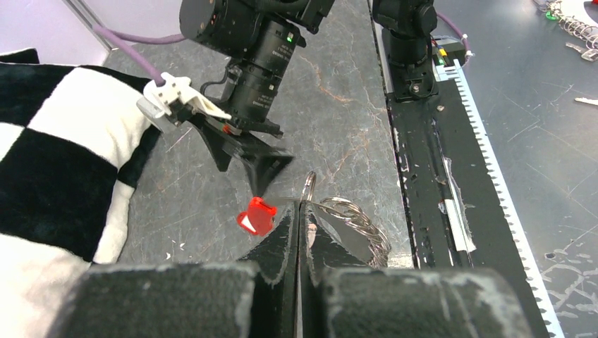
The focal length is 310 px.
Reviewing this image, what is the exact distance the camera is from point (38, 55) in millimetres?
682

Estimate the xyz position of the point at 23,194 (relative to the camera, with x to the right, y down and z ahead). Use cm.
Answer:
(-35.7, 3.2, 38.5)

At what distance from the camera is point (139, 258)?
0.466 metres

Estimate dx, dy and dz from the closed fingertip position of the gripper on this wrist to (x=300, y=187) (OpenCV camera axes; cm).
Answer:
(-0.4, 0.9, 31.9)

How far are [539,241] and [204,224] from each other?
446 mm

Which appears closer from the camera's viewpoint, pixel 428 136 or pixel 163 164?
pixel 428 136

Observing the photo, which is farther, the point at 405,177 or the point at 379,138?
the point at 379,138

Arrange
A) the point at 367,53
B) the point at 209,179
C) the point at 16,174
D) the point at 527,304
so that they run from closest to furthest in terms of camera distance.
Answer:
the point at 527,304, the point at 16,174, the point at 209,179, the point at 367,53

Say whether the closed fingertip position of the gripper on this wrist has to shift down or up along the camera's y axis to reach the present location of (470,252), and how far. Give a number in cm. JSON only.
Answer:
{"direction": "down", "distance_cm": 8.0}

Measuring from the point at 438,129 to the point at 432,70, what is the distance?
0.405 ft

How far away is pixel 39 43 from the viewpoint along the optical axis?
0.685 meters

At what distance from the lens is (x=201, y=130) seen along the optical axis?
38.0 centimetres

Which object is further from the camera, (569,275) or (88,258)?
(88,258)

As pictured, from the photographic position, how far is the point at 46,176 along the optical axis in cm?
41.0

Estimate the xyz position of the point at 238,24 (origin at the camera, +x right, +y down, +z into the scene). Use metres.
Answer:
(-0.060, -0.134, 0.278)

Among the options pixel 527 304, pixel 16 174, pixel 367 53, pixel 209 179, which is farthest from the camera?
pixel 367 53

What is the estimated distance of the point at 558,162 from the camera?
15.56 inches

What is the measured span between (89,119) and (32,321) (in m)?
0.286

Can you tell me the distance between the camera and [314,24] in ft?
1.043

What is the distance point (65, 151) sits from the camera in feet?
1.434

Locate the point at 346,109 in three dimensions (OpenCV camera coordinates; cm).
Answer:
(7.4, -10.5, 52.9)

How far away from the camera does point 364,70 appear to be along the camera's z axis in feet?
1.871

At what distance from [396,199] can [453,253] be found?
0.096m

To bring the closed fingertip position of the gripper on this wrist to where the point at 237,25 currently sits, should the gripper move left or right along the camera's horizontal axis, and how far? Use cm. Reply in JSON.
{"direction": "left", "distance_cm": 5.9}

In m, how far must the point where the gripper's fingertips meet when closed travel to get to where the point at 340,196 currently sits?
0.300

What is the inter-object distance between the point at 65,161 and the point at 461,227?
0.548 meters

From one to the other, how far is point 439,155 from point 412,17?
204 millimetres
